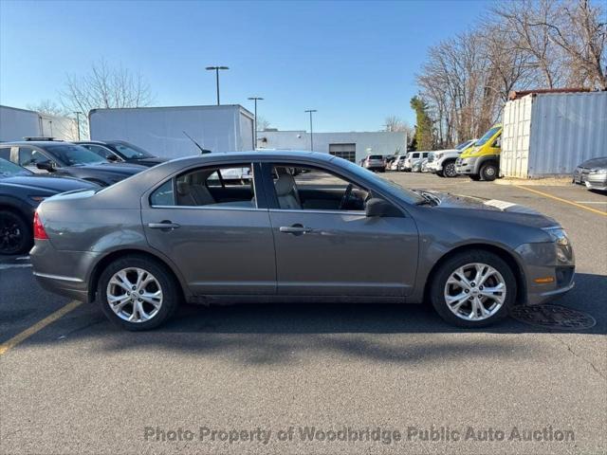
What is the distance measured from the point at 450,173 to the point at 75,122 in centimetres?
2491

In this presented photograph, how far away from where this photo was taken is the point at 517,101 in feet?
54.3

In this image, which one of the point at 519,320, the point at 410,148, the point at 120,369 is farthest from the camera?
the point at 410,148

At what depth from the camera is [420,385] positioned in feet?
9.42

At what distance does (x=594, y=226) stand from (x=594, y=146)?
9.63m

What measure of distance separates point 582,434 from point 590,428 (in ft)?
0.29

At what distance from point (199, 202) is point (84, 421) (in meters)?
1.98

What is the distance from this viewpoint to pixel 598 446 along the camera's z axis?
7.48 ft

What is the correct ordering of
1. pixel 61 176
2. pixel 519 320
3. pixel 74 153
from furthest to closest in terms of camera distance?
pixel 74 153
pixel 61 176
pixel 519 320

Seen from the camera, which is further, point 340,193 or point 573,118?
point 573,118

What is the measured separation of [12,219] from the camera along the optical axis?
623 centimetres

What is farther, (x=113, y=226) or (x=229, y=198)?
(x=229, y=198)

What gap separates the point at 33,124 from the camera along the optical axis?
21891mm

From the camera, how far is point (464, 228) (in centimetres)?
351

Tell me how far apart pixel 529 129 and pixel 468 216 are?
14.2m

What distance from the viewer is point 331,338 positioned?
3.55 m

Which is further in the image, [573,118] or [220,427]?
[573,118]

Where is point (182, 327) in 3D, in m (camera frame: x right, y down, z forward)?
(-1.10, 0.91, 3.86)

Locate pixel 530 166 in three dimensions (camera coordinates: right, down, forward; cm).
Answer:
(848, -228, 1584)

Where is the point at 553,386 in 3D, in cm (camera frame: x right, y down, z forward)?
(167, 106, 283)

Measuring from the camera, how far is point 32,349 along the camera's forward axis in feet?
11.4

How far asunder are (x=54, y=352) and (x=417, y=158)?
117 feet

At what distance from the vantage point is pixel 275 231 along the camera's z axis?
3.58m
